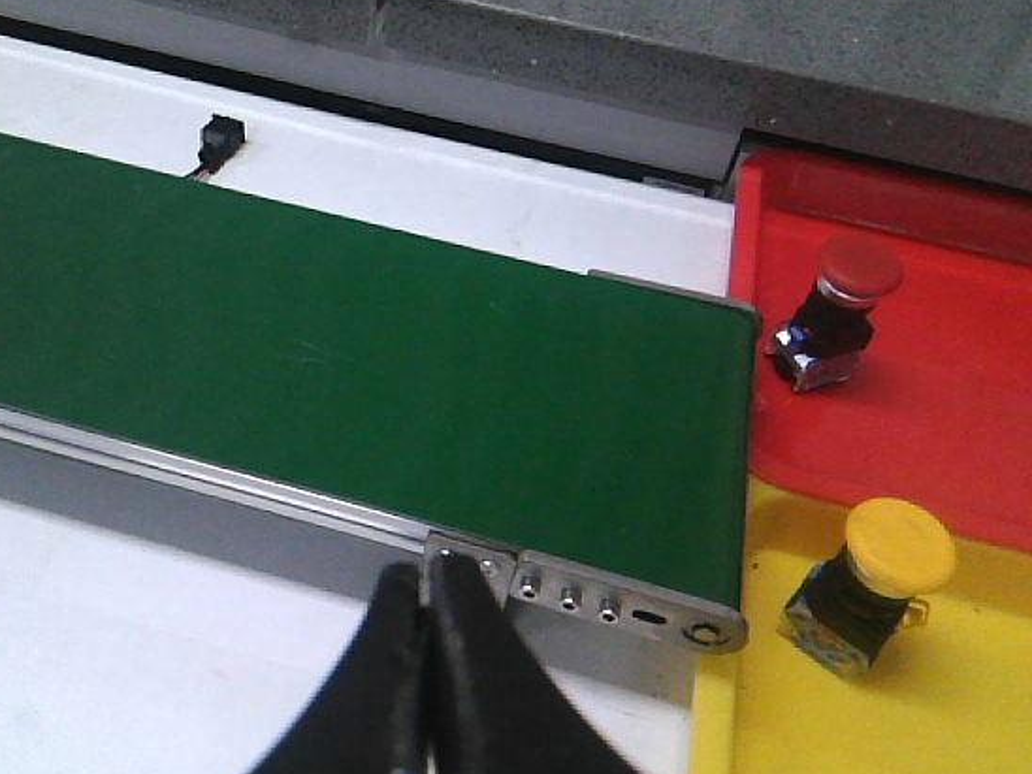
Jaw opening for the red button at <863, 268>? Just about 3.6 cm.
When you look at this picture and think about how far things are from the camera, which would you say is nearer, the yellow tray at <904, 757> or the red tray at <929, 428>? Pretty sure it's the yellow tray.
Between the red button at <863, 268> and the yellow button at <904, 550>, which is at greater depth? The red button is further away.
